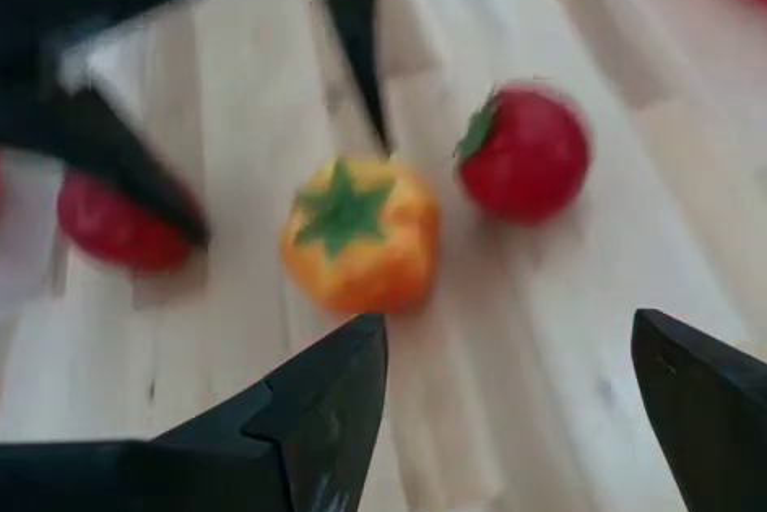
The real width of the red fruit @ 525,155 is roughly 0.060 meters.
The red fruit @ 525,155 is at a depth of 0.243 meters.
